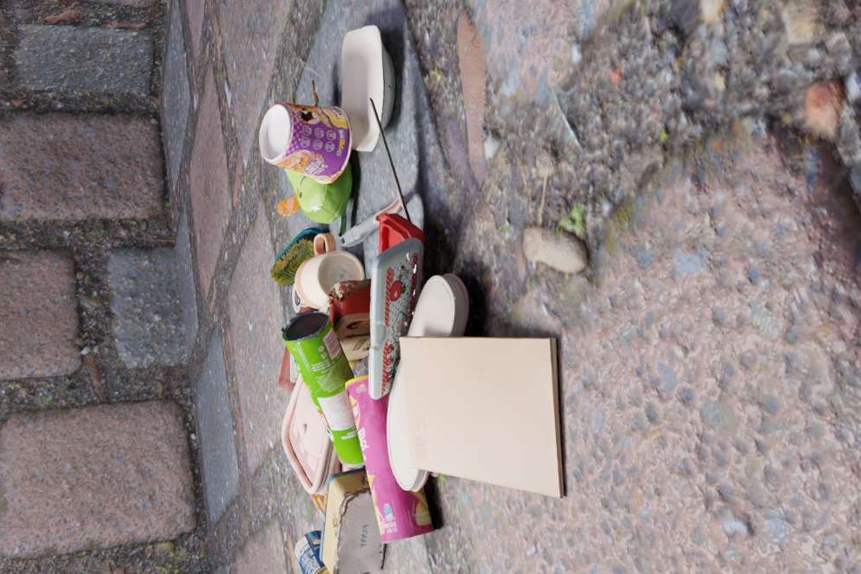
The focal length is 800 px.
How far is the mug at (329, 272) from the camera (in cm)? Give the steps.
Edge pixels: (351, 253), (304, 305)
True size across the line of sight ~ 10.8 cm
Size in the image = sqrt((351 - 304)**2 + (305 - 253)**2) = 70 px
Distance = focal length * true size / size in the image = 800 * 10.8 / 70 = 123.4 cm
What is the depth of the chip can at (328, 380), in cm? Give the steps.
Edge pixels: (298, 313), (363, 465)
True size across the line of sight ~ 23.0 cm
Size in the image = sqrt((363 - 298)**2 + (465 - 313)**2) = 165 px
Distance = focal length * true size / size in the image = 800 * 23.0 / 165 = 111.5 cm
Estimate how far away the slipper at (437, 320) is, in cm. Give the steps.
Edge pixels: (454, 273), (401, 488)
True size across the line of sight ~ 25.6 cm
Size in the image = sqrt((454 - 401)**2 + (488 - 273)**2) = 221 px
Distance = focal length * true size / size in the image = 800 * 25.6 / 221 = 92.7 cm
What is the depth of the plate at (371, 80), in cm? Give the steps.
Edge pixels: (367, 25), (367, 151)
True size across the line of sight ~ 17.3 cm
Size in the image = 151 - 25 = 126 px
Distance = focal length * true size / size in the image = 800 * 17.3 / 126 = 109.8 cm
